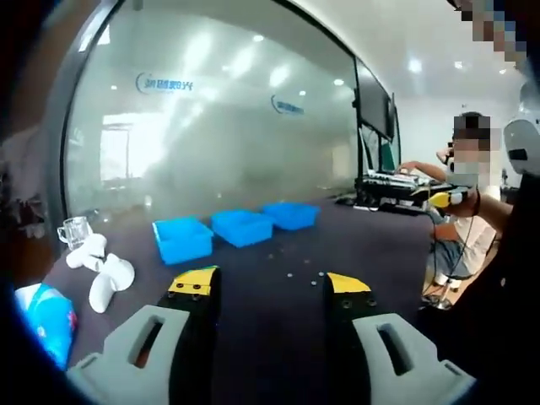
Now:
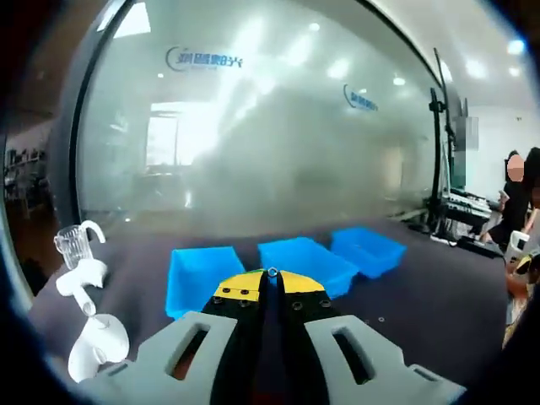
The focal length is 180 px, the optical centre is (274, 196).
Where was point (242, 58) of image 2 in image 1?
[192, 82]
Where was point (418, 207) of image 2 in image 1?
[350, 191]
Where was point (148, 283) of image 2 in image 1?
[137, 249]
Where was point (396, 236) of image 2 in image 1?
[322, 209]
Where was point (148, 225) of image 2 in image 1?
[125, 219]
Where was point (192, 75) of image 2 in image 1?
[155, 97]
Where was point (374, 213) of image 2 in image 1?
[305, 196]
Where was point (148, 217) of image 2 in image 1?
[125, 212]
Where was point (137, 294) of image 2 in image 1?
[131, 256]
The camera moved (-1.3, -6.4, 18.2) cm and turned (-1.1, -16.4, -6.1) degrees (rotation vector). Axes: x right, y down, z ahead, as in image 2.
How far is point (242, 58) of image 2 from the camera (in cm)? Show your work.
Match in image 1: (192, 82)
Lens distortion: too large to triangulate
Depth ≈ 42.9 cm
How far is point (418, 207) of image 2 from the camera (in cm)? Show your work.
Match in image 1: (350, 191)
Lens distortion: too large to triangulate
Depth ≈ 104.6 cm
